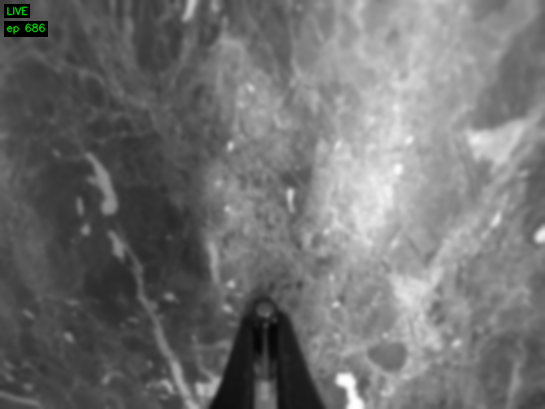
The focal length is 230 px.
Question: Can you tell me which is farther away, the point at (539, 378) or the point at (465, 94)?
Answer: Farther: the point at (539, 378)

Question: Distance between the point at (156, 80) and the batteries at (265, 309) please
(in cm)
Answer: Straight line: 8.3 cm.

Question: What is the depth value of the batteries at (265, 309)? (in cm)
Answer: 9.0 cm from the camera.

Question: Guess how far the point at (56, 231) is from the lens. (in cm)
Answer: Around 8.7 cm.

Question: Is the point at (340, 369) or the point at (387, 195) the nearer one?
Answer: The nearer one is the point at (387, 195).

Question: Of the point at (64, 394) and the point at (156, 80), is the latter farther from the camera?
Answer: no

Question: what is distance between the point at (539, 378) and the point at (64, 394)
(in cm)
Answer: 22.6 cm

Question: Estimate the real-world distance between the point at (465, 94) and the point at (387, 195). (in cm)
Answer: Straight line: 3.2 cm.

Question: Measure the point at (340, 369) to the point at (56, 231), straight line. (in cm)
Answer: About 13.0 cm.

